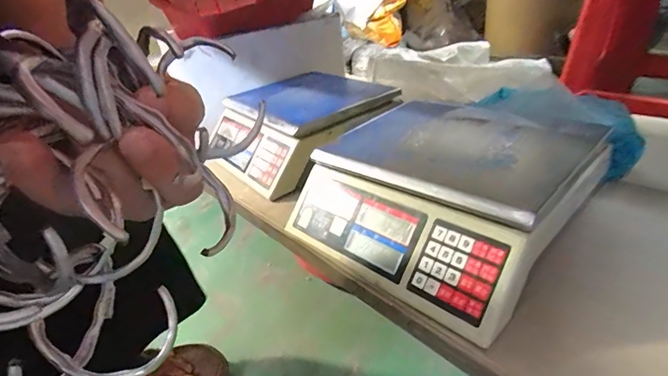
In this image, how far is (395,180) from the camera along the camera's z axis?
0.404 m

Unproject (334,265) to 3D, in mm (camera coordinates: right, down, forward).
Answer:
(1, 89, 438)

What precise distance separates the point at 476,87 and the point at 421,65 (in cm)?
12.4

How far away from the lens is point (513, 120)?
0.482 meters

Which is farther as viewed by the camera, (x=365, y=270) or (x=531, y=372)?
(x=365, y=270)

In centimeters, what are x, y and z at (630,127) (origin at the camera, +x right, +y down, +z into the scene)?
(37.5, -7.7, 47.9)

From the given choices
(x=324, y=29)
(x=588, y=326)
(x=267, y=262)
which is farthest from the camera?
(x=324, y=29)

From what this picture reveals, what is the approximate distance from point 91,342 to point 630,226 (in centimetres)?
50.6

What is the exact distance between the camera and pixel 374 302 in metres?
0.406

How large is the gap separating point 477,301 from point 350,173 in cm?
19.9

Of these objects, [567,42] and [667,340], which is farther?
[567,42]

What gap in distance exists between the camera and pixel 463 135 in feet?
1.529

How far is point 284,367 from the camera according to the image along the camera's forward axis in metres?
0.542

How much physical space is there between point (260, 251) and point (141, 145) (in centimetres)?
65.7

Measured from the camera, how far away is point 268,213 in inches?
21.48

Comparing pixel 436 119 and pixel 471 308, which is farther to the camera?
pixel 436 119

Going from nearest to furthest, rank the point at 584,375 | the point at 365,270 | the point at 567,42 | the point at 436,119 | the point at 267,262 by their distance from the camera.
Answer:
the point at 584,375 < the point at 365,270 < the point at 436,119 < the point at 267,262 < the point at 567,42

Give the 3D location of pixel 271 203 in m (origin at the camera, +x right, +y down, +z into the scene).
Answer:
(-0.093, 0.023, 0.566)

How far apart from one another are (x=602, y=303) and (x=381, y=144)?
11.38 inches

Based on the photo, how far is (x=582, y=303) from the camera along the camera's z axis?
13.41 inches

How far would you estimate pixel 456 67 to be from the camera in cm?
73.0

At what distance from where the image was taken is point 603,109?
1.502ft

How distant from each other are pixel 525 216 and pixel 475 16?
5.840 ft
